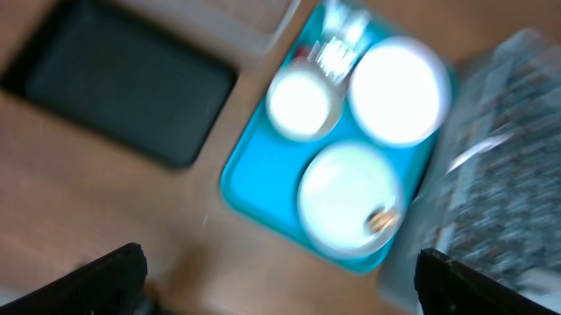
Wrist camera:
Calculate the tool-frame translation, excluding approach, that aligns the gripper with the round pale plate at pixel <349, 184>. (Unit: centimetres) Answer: It's 11.5cm right and 18.0cm down.
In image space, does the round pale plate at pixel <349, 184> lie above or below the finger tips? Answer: In the picture, the round pale plate at pixel <349, 184> is above the finger tips.
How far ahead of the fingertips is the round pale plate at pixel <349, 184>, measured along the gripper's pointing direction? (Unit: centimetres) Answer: About 34.4cm, forward only.
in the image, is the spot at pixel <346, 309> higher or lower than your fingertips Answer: The spot at pixel <346, 309> is lower in the image.
